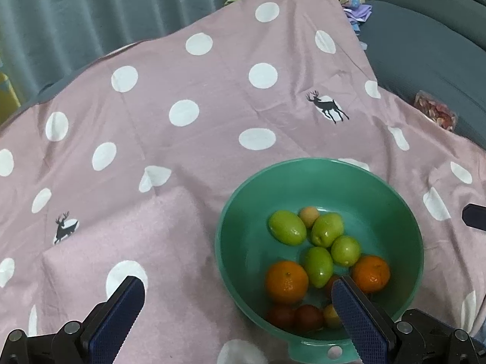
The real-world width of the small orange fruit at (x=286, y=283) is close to 4.3 cm.
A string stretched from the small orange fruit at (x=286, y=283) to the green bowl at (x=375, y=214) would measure 14.3 cm.
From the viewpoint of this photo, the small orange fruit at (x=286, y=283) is 21.5 cm away.
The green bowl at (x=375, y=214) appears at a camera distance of 25.3 cm.
